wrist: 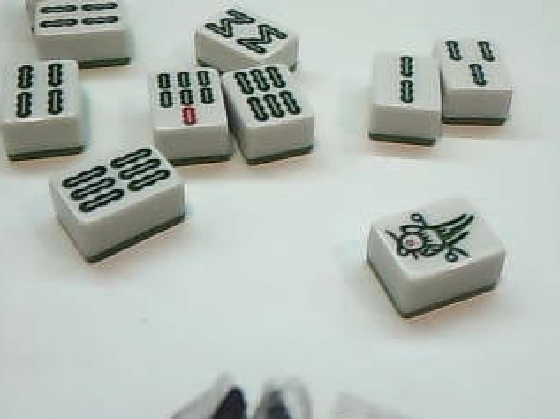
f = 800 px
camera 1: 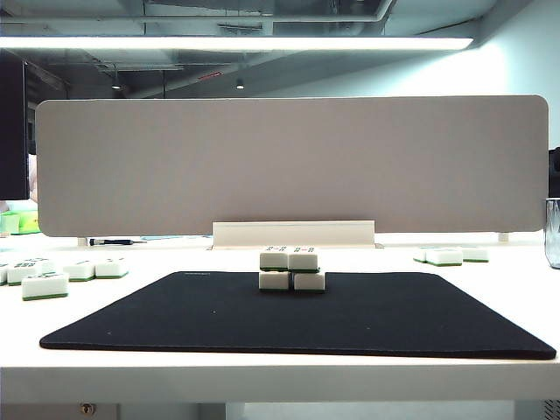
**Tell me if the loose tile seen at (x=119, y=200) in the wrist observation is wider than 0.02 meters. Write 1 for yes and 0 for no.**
1

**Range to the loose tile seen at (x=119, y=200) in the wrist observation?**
0.307 meters

